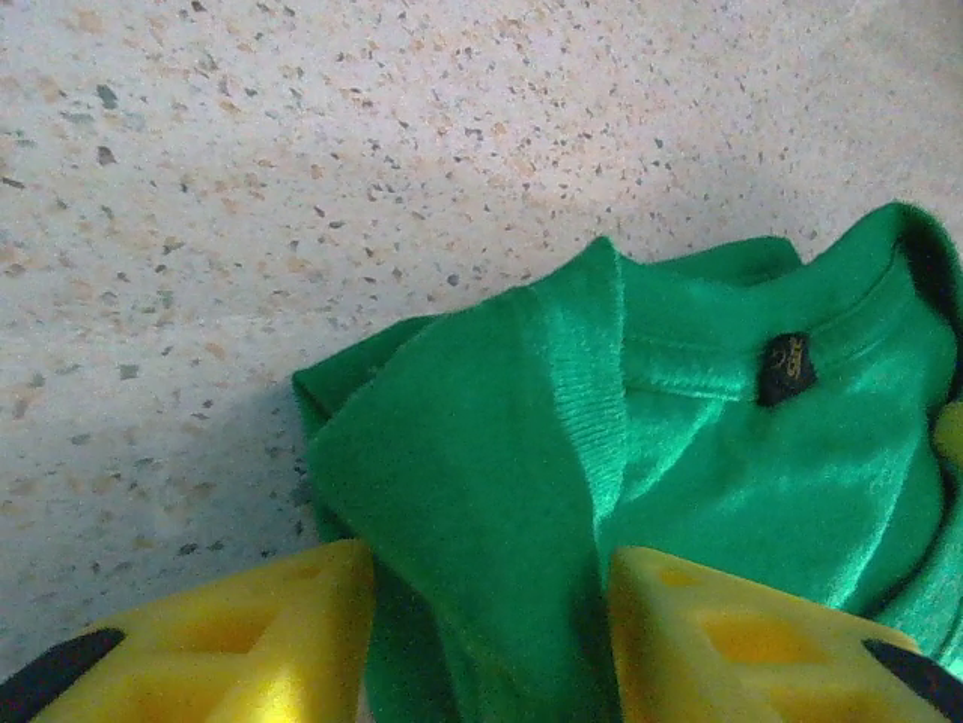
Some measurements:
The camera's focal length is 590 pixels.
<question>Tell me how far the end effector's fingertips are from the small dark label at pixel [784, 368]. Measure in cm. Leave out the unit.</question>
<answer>10</answer>
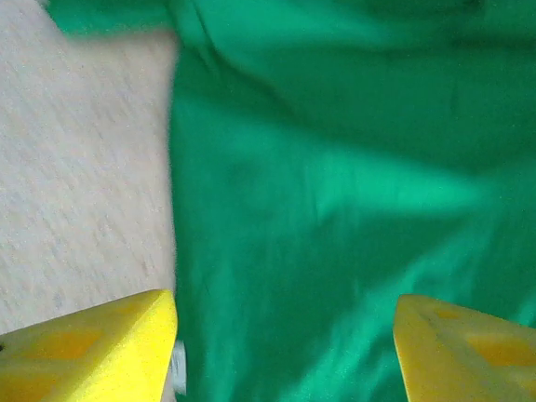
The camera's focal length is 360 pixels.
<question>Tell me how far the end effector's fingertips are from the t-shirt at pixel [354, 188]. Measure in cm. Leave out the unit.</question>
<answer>19</answer>
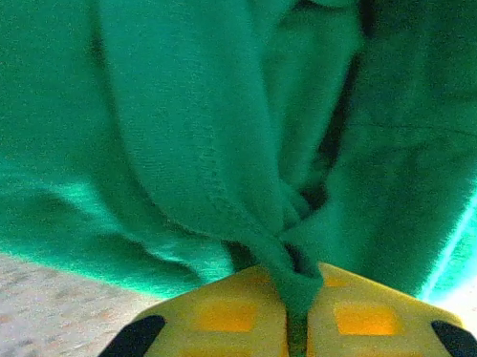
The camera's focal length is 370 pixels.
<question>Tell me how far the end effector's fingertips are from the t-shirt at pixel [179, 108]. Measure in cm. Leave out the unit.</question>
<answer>6</answer>
